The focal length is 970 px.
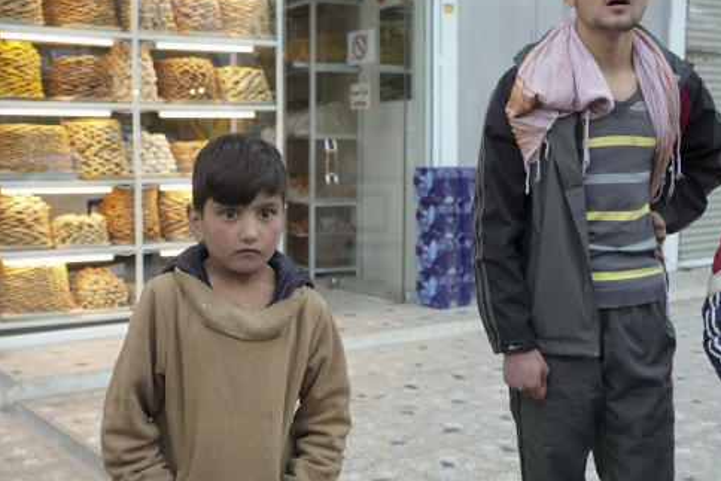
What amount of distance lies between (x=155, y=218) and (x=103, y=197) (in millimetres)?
395

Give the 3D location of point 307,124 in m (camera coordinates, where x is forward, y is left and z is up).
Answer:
(8.98, 0.49, 1.06)

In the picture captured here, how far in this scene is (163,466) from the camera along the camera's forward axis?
2194 millimetres

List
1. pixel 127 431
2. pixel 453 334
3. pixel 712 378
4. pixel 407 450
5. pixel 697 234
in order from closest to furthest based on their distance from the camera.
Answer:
pixel 127 431, pixel 407 450, pixel 712 378, pixel 453 334, pixel 697 234

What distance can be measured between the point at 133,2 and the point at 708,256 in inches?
272

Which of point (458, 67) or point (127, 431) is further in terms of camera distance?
point (458, 67)

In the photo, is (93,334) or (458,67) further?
(458,67)

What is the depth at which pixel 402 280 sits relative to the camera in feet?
27.5

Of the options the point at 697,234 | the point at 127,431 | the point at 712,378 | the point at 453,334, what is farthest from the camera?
the point at 697,234

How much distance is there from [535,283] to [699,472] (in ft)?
7.18

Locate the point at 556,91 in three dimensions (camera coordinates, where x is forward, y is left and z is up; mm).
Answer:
(2576, -500, 381)

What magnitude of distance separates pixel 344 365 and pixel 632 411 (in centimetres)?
81

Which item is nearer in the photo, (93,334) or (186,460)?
(186,460)

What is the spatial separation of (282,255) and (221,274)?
22cm

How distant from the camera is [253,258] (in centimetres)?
222

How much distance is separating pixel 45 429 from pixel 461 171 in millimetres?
4214

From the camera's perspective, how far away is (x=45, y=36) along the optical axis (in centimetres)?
624

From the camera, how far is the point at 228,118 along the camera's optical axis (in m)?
7.22

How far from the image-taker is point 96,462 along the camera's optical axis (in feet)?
13.8

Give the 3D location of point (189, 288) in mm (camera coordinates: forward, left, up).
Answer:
(2211, 394, -110)

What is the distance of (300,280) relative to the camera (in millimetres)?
2353

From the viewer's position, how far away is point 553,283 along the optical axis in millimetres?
2584

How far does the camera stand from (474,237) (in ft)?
8.91
